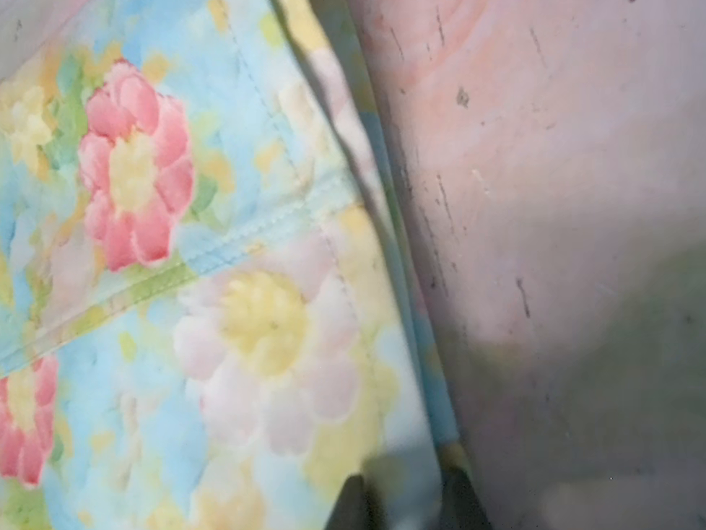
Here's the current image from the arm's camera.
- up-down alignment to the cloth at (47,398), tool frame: down: 2.0 centimeters
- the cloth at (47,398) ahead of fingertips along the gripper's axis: 4.3 centimeters
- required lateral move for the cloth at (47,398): left
